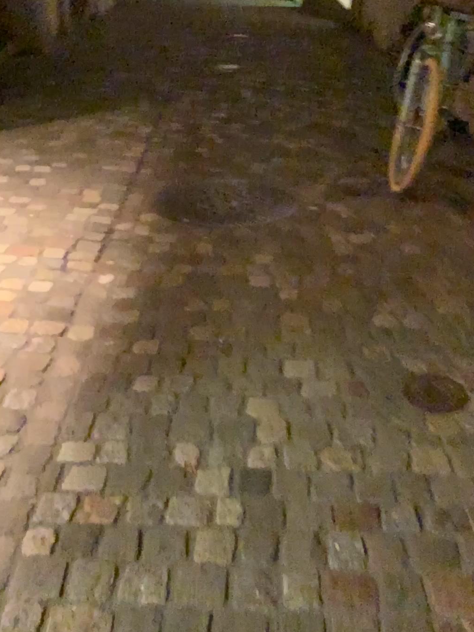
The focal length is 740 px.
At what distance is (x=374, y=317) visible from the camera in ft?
8.36

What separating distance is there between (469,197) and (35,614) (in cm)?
291

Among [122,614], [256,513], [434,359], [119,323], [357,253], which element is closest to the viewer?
[122,614]

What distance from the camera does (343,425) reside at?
202 cm

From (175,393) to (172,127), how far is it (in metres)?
2.94

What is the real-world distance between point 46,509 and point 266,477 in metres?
0.52

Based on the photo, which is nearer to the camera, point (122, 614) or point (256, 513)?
point (122, 614)

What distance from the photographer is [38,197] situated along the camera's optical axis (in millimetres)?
3511

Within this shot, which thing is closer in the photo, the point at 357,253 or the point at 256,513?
the point at 256,513

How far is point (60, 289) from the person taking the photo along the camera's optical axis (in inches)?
106

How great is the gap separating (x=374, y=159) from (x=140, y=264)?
73.9 inches

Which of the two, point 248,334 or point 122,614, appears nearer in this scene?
point 122,614

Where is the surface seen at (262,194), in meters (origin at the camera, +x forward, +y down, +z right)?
(3.67, -0.60, 0.13)

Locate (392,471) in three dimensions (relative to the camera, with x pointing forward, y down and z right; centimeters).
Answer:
(186, 39, 39)

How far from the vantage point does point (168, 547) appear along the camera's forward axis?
1.62 meters

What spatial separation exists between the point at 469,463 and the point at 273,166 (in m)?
2.54

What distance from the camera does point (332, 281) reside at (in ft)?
9.13

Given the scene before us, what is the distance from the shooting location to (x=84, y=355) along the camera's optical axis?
2309 millimetres

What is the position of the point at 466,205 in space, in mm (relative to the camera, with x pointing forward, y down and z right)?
(3557, -537, 1109)

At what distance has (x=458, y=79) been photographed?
13.9 feet

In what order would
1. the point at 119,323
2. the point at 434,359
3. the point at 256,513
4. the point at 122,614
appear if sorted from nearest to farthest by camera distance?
1. the point at 122,614
2. the point at 256,513
3. the point at 434,359
4. the point at 119,323

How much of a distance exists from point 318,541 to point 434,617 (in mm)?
293

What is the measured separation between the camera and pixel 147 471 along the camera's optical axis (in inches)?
72.6
